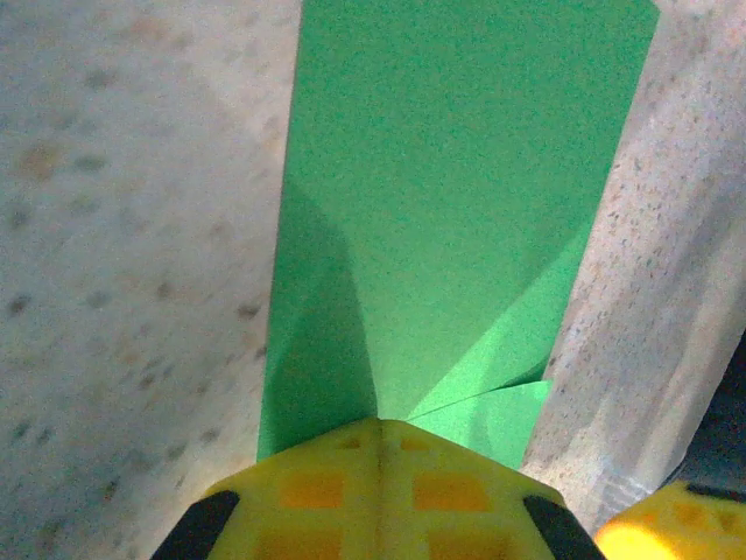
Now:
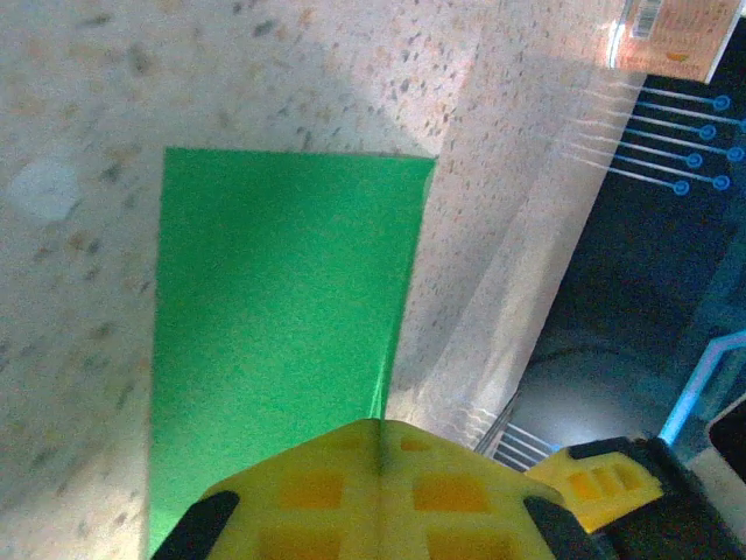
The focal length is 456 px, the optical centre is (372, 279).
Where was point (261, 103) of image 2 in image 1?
out of view
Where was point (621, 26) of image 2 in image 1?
out of view
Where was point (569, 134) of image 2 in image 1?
out of view
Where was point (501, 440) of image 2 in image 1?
hidden
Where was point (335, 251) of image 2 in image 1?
[611, 58]
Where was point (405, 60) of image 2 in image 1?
out of view
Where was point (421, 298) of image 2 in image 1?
[647, 210]
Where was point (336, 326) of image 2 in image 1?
[592, 164]
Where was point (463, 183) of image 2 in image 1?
[704, 82]
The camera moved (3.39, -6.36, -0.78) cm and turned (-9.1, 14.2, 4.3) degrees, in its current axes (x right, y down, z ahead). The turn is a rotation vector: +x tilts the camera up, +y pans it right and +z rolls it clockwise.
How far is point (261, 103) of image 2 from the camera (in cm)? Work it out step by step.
Match in image 1: out of view, so can't triangulate
Depth ≈ 7.7 cm
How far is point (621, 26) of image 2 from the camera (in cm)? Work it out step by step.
Match in image 1: out of view, so can't triangulate
Depth ≈ 29.7 cm
